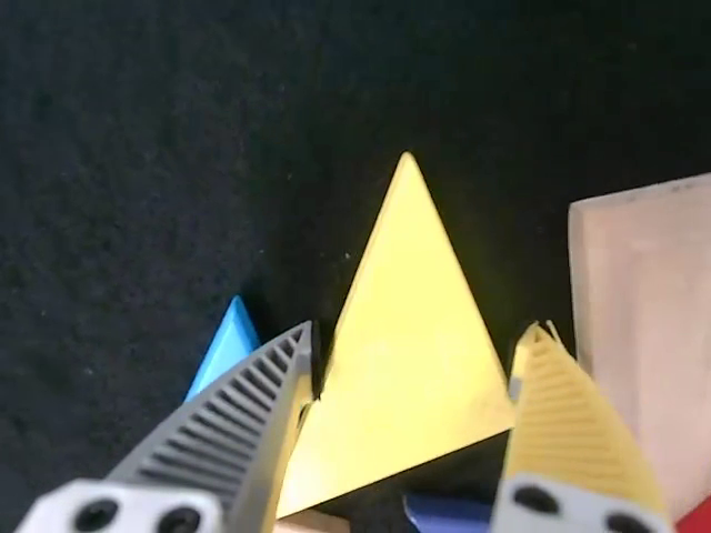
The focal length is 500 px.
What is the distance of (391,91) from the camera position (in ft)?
0.30

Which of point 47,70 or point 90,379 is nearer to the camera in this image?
point 47,70

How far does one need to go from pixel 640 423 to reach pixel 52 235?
137 mm

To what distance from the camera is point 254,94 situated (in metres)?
0.09

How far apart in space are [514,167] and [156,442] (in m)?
0.08

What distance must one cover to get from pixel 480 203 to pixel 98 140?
75mm

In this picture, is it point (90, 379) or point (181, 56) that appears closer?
point (181, 56)

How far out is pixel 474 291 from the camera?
109 mm

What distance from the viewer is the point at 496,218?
0.338 feet

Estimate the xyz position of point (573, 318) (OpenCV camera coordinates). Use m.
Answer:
(0.051, 0.013, 0.113)

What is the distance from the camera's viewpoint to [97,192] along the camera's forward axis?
0.325 feet

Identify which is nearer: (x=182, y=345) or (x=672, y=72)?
(x=672, y=72)

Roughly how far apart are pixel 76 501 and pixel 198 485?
17mm

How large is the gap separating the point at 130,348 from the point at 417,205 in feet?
0.23

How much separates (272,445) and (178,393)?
35mm

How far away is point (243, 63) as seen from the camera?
0.09 meters

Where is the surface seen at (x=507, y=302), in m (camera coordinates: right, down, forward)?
(0.036, 0.009, 0.111)

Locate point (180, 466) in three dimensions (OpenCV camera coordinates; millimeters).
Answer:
(-26, 33, 82)

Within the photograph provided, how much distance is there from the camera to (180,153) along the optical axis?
9.6cm

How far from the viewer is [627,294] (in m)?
0.11

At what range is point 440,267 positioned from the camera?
105 mm
